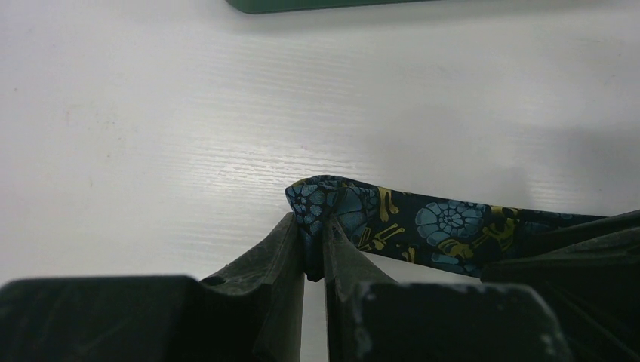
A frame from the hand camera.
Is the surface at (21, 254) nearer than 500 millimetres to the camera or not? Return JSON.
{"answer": true}
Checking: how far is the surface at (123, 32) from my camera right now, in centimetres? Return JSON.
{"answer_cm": 22}
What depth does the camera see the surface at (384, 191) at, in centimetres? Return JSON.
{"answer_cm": 22}
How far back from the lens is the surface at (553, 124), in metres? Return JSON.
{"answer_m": 0.23}
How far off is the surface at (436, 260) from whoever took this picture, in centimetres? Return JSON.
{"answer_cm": 21}
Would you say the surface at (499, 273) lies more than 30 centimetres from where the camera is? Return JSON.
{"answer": false}
